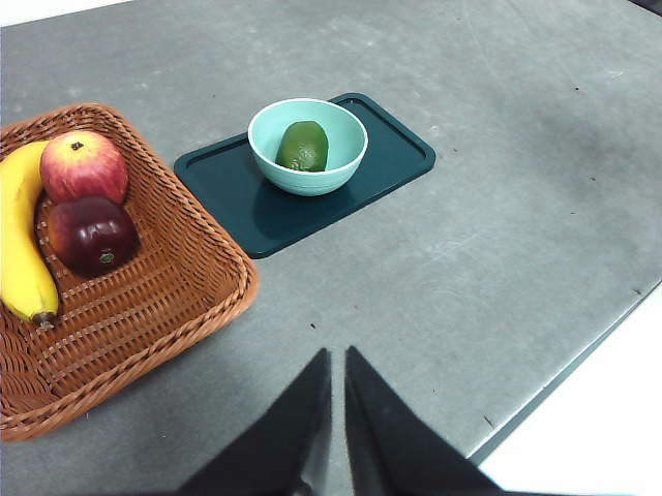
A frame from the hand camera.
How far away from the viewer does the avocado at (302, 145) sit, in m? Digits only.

0.474

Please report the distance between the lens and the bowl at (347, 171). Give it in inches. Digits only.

18.1

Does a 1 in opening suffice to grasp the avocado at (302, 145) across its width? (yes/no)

no

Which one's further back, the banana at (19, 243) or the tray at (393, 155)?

tray

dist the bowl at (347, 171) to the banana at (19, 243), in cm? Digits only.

28.4

